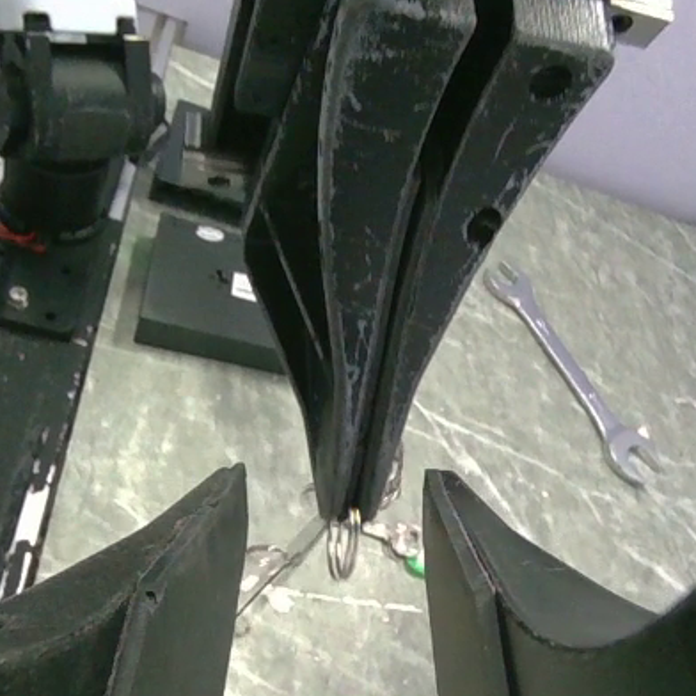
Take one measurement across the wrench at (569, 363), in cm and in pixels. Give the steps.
True size ≈ 20.4 cm
Opposite edges: (500, 263), (635, 458)
Apparent size = sqrt((635 - 500)^2 + (458 - 263)^2) = 237 px
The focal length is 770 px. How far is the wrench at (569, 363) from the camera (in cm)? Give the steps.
Distance = focal length * true size / apparent size = 770 * 20.4 / 237 = 66.3 cm
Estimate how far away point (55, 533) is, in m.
0.404
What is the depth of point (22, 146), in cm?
42.3
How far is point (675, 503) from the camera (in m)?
0.601
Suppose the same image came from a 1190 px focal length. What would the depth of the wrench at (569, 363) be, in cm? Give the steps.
Distance = focal length * true size / apparent size = 1190 * 20.4 / 237 = 102.4 cm
